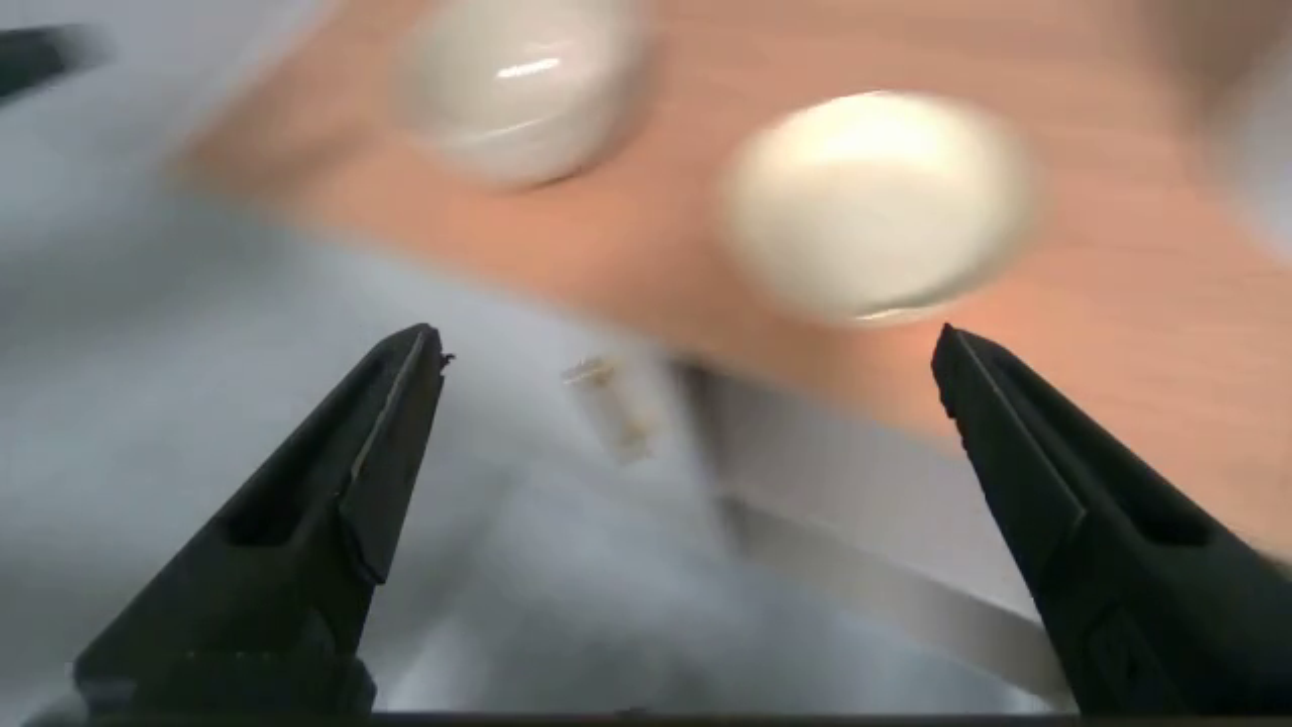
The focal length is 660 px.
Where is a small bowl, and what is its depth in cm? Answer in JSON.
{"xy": [521, 67], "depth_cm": 45.2}
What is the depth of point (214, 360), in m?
0.651
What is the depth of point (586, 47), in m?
0.432
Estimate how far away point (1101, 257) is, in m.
0.310
